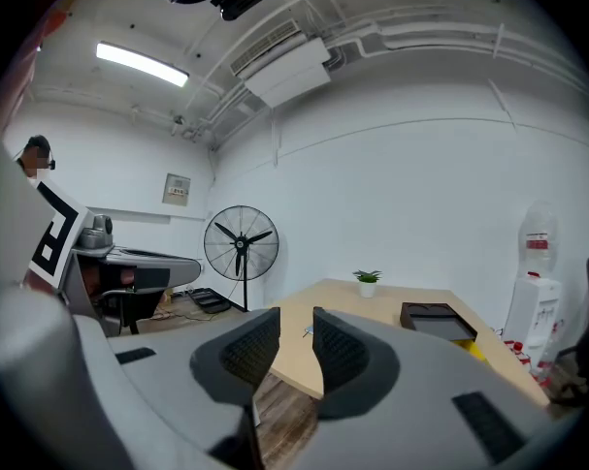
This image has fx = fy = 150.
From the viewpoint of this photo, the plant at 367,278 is 2.5 ft away.
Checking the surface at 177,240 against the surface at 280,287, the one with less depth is the surface at 280,287.
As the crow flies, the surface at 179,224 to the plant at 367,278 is 9.4 ft.
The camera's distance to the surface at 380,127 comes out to 3.3 ft.
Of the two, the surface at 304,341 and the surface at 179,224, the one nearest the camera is the surface at 304,341.
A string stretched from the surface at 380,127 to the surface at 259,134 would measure 5.5 ft.
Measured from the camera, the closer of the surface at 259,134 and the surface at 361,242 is the surface at 361,242.
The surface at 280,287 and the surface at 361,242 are 3.1 ft apart.
